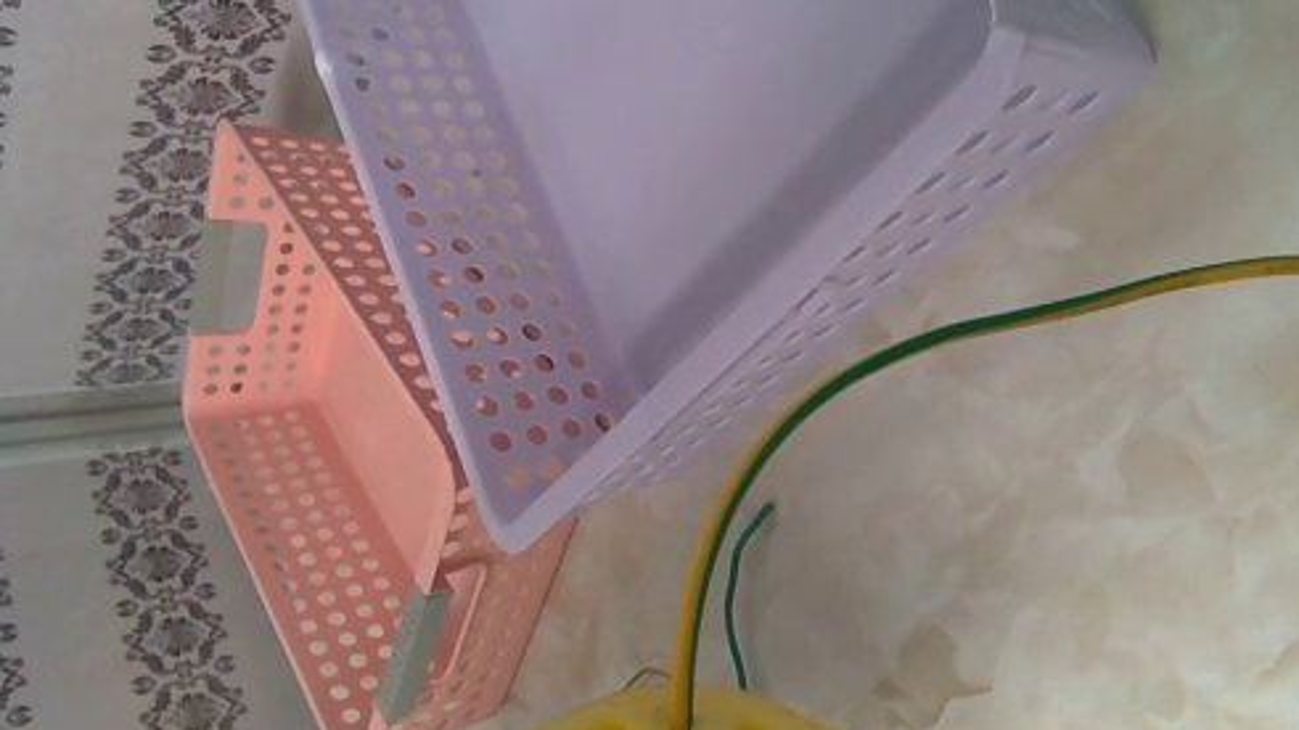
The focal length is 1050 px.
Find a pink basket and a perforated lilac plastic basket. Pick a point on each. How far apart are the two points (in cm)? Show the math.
Pink basket: pixel (387, 583), depth: about 58.7 cm
Perforated lilac plastic basket: pixel (697, 19), depth: about 38.2 cm
Difference in the image plane: about 30.5 cm
Depth difference = 58.7 - 38.2 = 20.5 cm
Total distance = sqrt(difference in the image plane^2 + depth difference^2) = sqrt(30.5^2 + 20.5^2) = 36.7 cm
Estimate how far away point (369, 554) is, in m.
0.600
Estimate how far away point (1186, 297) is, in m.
0.258
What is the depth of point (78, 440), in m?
0.802
